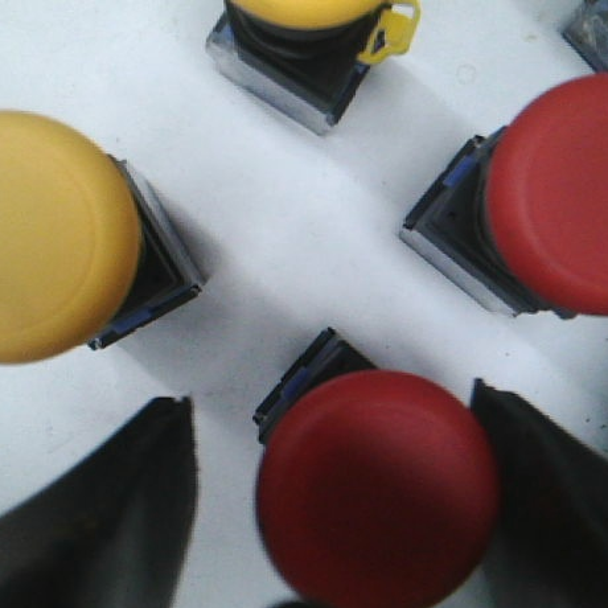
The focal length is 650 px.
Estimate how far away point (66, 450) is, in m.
0.170
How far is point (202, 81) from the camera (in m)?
0.173
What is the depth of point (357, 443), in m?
0.099
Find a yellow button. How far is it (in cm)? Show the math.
Location: (24, 224)
Opposite edges: (23, 113), (23, 361)
Apparent span = 361 - 113 = 248 px
Real span: about 3.7 cm
Distance = focal length * real span / apparent span = 650 * 3.7 / 248 = 9.7 cm
